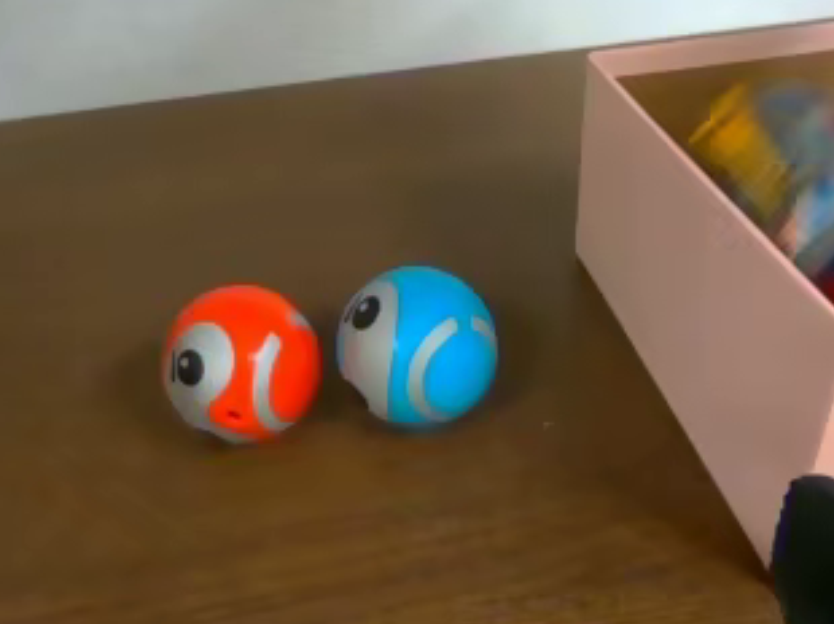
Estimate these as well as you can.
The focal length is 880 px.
After turning the image a quarter turn counterclockwise, would the orange face ball at (243, 340) sit below or above the blue face ball at (415, 334)?
Below.
Going left to right through the image, is the orange face ball at (243, 340) the first of the blue face ball at (415, 334) and the orange face ball at (243, 340) you would count?
Yes.
